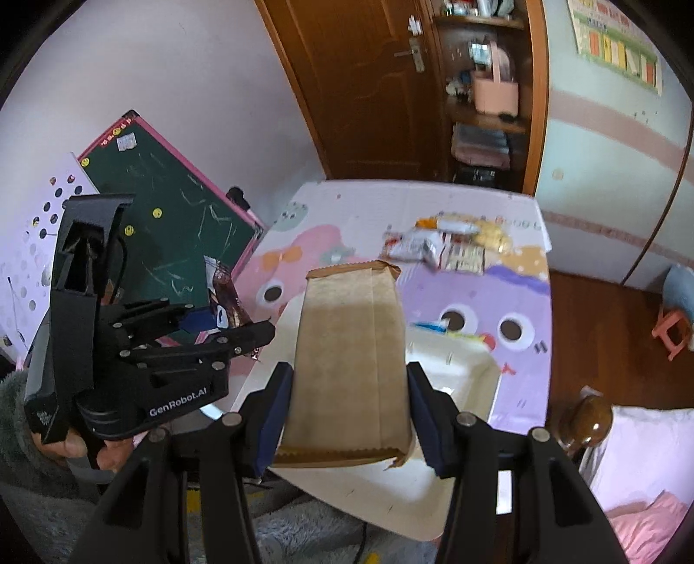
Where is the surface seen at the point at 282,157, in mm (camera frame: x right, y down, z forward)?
(-381, -825, 1363)

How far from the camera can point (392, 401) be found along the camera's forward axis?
0.104 m

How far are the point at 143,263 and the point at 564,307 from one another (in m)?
1.658

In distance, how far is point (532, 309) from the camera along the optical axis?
0.368m

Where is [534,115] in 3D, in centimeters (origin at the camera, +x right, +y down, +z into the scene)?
(58.8, -58.0, 52.6)

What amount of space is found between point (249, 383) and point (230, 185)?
1080mm

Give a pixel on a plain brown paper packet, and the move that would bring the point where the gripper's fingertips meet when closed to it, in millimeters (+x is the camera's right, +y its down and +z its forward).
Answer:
(348, 360), offset (-1, -8, -8)

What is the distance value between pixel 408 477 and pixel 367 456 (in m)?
0.279

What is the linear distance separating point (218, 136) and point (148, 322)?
1.175 meters

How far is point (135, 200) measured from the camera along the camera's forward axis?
1.793 feet

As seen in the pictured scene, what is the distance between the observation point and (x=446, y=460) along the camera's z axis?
0.064 meters

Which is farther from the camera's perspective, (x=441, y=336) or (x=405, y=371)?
(x=441, y=336)

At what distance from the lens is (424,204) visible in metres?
0.567

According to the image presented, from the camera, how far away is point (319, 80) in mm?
1159

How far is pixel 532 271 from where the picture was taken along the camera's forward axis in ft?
1.323

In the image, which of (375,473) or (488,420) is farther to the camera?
(375,473)

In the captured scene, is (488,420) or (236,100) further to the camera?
(236,100)

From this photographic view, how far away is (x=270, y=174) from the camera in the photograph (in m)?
1.316
